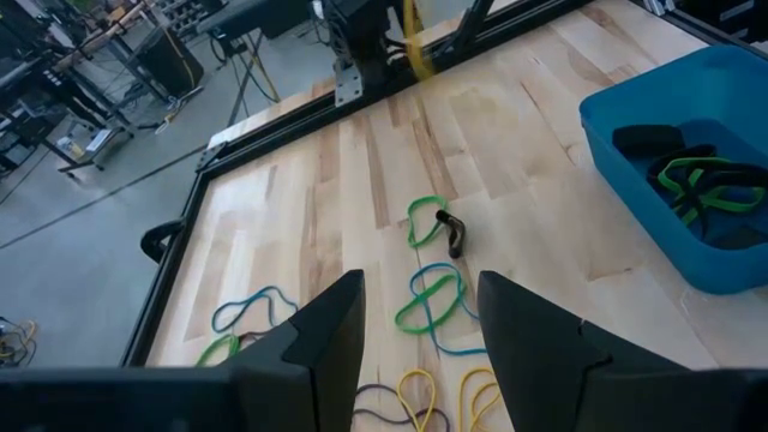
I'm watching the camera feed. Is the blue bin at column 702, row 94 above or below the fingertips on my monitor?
above
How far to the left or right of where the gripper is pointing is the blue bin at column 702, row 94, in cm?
right 27.3 cm
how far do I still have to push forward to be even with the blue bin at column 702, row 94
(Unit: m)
0.268 m
